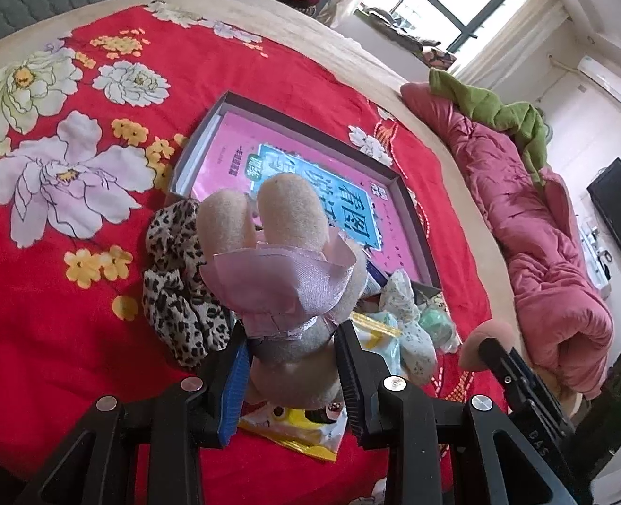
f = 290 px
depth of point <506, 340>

About 19.4 centimetres.

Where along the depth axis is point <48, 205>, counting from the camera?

Point <48, 205> sits about 14.3 centimetres away.

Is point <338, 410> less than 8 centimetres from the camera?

No.

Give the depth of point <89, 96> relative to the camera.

21.6 centimetres.

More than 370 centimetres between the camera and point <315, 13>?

No.

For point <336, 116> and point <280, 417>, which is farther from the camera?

Farther: point <336, 116>

